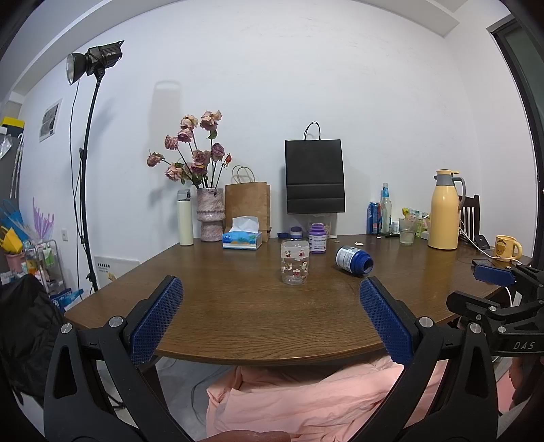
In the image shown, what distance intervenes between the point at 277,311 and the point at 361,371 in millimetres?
178

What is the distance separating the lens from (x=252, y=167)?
978 mm

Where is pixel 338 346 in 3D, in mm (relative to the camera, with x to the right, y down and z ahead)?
(92, 175, 232)

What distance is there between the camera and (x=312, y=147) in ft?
2.801

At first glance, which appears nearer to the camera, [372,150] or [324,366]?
[324,366]

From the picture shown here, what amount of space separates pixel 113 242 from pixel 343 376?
4.284 ft

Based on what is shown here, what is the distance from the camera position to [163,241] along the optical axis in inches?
39.61

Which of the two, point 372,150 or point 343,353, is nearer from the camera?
point 343,353

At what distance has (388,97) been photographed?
3.115ft

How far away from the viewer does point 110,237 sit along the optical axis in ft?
3.271

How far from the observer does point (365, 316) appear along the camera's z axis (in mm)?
294

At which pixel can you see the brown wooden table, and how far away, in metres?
(237,316), 0.323 metres

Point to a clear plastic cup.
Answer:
[294,261]

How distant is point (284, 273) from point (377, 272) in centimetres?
24.9

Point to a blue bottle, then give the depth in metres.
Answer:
(353, 259), 0.461 metres

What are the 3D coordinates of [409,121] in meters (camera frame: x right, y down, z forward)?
(0.840, -0.573, 0.962)

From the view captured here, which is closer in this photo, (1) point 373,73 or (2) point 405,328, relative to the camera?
(2) point 405,328

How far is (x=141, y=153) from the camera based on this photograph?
3.147 ft

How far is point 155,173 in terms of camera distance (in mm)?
972

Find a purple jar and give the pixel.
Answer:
[318, 238]

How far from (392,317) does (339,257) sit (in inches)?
17.87
